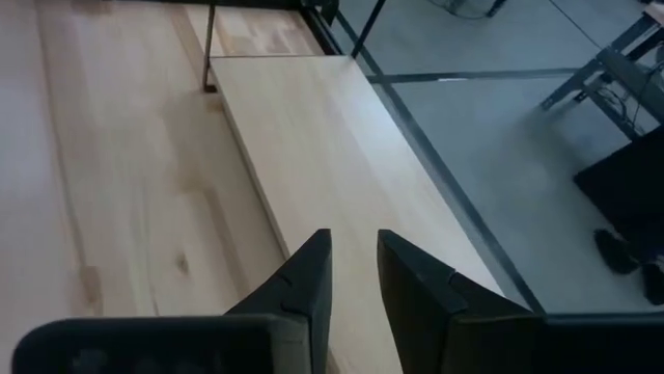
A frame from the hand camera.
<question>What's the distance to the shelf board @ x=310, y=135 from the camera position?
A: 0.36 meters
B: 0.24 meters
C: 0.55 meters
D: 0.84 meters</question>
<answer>A</answer>
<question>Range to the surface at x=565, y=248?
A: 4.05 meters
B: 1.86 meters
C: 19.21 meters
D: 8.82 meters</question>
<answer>B</answer>
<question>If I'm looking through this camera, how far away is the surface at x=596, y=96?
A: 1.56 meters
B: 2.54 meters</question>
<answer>B</answer>
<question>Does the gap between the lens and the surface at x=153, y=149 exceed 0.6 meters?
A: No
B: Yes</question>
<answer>A</answer>
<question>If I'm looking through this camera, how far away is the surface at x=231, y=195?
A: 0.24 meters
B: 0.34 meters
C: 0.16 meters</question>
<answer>B</answer>
